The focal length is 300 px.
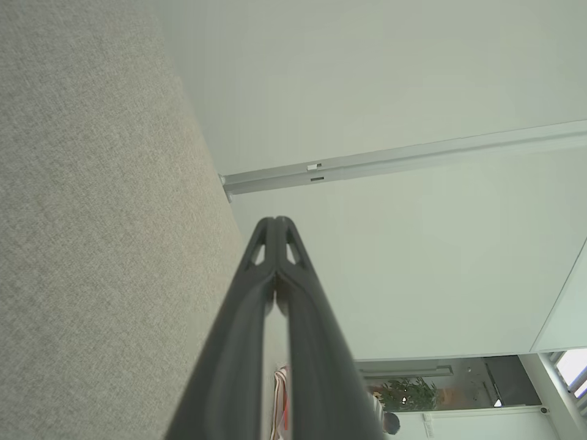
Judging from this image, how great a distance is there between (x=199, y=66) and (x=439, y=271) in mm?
854

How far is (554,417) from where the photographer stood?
2.760m

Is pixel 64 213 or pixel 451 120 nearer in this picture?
pixel 64 213

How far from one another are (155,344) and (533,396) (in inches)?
156.75

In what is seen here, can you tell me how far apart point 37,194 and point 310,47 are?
557 mm

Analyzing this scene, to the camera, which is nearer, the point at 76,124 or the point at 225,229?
the point at 76,124

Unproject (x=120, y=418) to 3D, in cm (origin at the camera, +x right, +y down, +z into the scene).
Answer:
(-10.6, 12.4, 17.6)

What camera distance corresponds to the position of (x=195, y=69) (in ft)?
1.953

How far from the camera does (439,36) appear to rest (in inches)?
21.28

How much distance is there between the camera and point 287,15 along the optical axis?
1.741 feet

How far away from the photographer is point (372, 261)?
92.6 cm

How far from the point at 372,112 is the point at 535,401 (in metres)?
3.687

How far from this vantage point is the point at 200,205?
1.052 ft

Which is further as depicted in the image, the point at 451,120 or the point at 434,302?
the point at 434,302

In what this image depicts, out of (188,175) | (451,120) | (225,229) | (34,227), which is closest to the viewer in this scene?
(34,227)

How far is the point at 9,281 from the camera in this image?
121 millimetres

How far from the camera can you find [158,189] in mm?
245

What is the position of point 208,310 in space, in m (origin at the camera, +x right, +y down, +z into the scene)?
(-0.087, 0.095, 0.308)

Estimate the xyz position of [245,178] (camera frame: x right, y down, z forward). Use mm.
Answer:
(-122, -109, 768)

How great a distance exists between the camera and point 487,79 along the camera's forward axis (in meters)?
0.585

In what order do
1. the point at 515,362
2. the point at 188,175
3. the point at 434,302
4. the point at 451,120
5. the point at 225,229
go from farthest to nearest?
the point at 515,362 > the point at 434,302 > the point at 451,120 > the point at 225,229 > the point at 188,175

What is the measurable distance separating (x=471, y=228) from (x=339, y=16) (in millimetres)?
623

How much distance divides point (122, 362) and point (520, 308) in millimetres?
1192
